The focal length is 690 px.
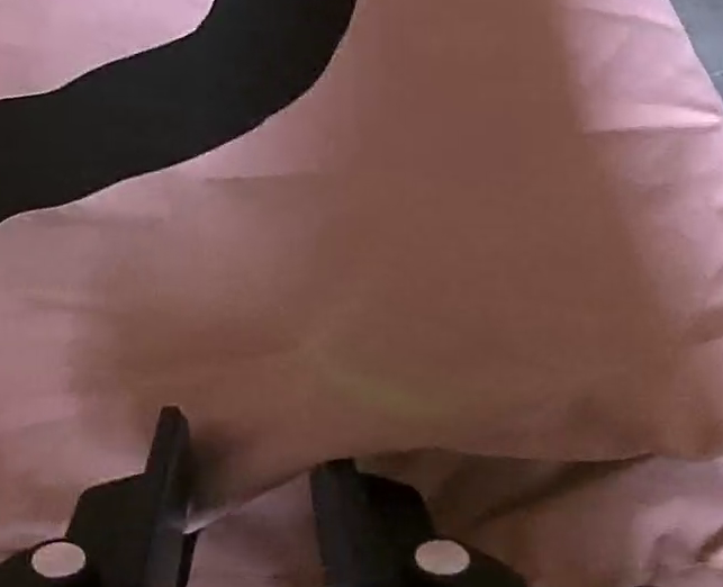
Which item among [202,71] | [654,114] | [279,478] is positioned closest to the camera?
[279,478]

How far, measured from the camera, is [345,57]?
17.3cm

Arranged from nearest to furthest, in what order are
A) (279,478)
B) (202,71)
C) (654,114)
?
(279,478)
(654,114)
(202,71)

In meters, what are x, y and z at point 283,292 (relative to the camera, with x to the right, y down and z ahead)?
(-0.017, 0.000, 0.152)

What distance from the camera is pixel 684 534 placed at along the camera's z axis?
123 millimetres

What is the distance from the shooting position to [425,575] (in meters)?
0.081

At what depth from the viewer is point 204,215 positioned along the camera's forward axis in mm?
166

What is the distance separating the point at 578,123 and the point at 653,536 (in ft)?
0.310

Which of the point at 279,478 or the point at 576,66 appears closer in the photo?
the point at 279,478

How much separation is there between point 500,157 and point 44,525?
0.132 metres

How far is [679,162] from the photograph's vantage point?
15.0 centimetres

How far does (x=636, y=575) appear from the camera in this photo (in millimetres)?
121

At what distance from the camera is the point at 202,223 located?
6.49 inches

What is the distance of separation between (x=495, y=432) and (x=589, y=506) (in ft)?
0.086

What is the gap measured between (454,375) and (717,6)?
19.7 centimetres

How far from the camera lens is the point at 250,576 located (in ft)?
0.455

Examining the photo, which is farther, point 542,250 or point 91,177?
point 91,177

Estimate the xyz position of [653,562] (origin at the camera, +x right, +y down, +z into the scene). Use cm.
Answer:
(5.9, 5.3, 12.1)

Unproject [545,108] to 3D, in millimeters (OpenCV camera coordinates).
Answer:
(45, -44, 160)

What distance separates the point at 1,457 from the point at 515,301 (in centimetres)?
11.9

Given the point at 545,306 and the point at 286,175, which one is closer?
the point at 545,306

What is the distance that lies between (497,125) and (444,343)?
5.6 centimetres

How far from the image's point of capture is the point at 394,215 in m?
0.156
